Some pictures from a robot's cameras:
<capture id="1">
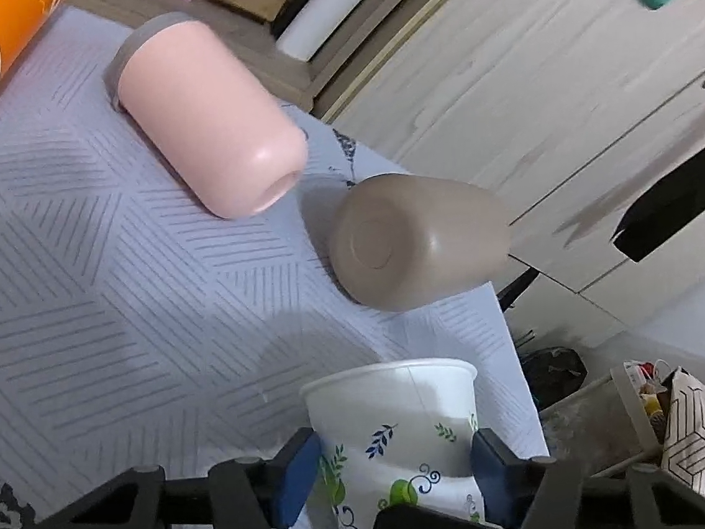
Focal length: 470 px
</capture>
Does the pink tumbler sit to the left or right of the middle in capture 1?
Left
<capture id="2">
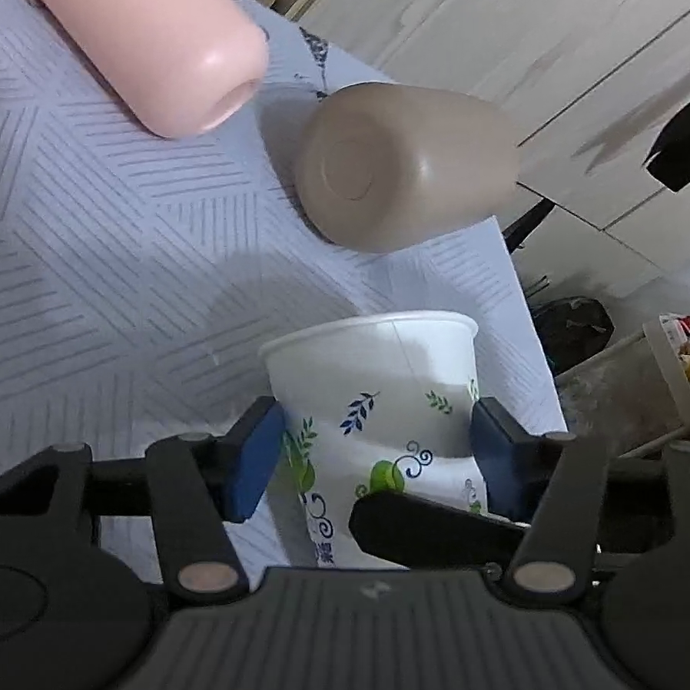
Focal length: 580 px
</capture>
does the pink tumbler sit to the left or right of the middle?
Left
